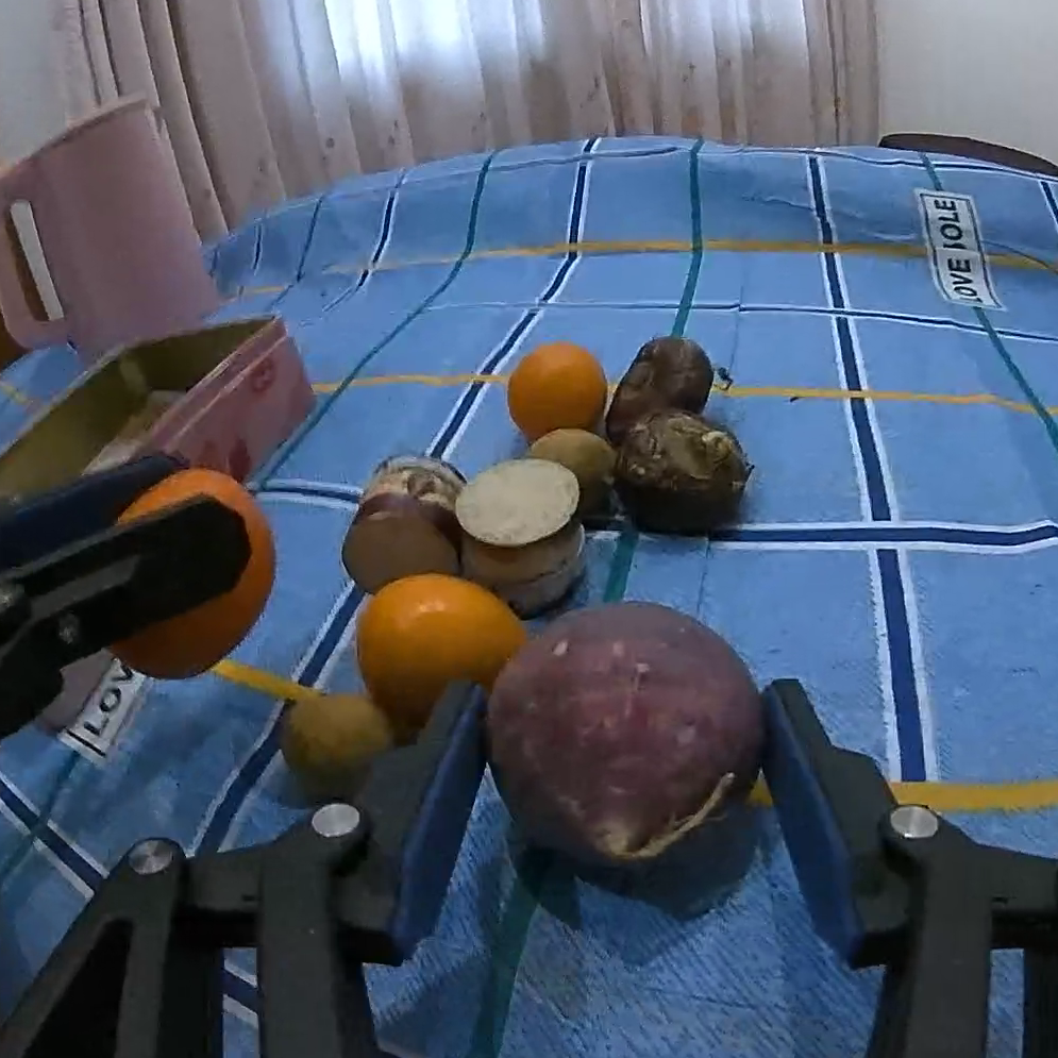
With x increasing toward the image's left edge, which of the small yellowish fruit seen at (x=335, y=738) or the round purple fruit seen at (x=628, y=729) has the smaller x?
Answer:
the round purple fruit
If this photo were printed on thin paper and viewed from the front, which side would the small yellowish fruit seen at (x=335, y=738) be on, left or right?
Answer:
left
